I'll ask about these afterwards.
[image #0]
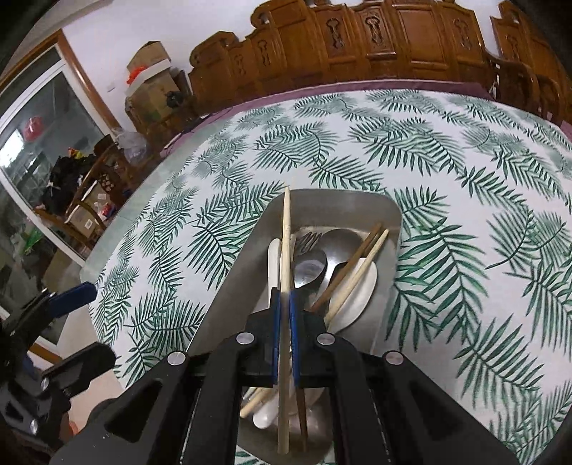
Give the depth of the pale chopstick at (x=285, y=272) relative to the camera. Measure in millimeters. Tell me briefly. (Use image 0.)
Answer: Depth: 140 mm.
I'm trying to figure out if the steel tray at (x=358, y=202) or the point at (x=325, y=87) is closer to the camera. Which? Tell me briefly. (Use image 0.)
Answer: Should be the steel tray at (x=358, y=202).
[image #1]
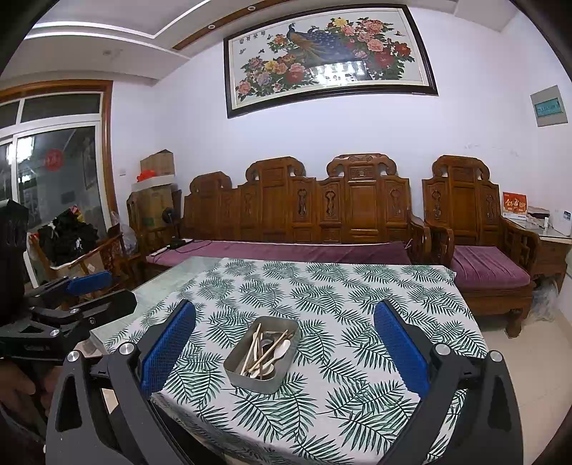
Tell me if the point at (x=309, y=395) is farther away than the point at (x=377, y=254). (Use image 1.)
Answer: no
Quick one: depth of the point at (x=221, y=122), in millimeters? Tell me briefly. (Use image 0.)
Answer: Roughly 725 mm from the viewpoint.
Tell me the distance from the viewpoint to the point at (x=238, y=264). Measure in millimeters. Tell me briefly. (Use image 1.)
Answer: About 1097 mm.
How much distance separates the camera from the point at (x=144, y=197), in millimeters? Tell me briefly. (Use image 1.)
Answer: Maybe 1863 mm.
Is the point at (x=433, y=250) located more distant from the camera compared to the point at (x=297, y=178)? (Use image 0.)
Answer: no
